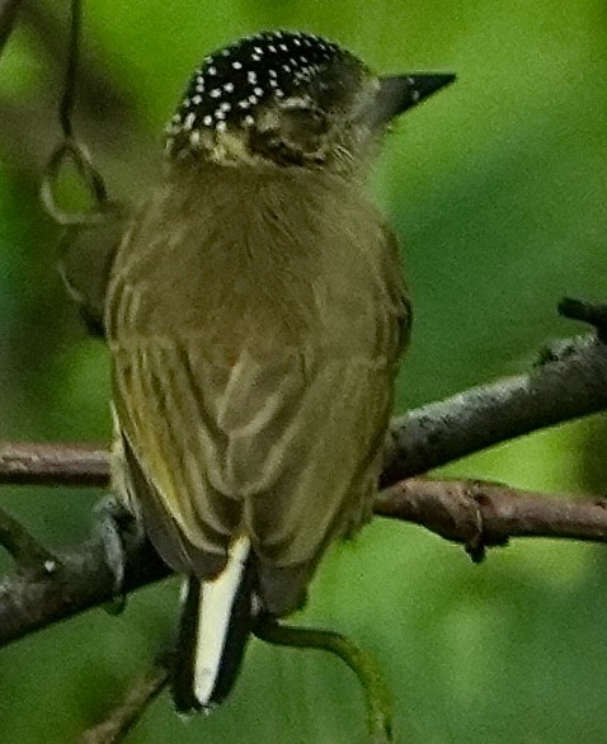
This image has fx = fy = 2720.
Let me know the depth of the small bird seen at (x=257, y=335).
Close to 31.8 cm.
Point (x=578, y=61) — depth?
Close to 34.4 cm.
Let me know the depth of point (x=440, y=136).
Roughly 34.4 cm from the viewpoint.
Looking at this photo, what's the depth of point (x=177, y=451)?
The camera is 30.9 cm from point (x=177, y=451).
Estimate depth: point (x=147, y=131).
34.4 cm or so.
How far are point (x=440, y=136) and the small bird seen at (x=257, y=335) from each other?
Around 4.3 cm.
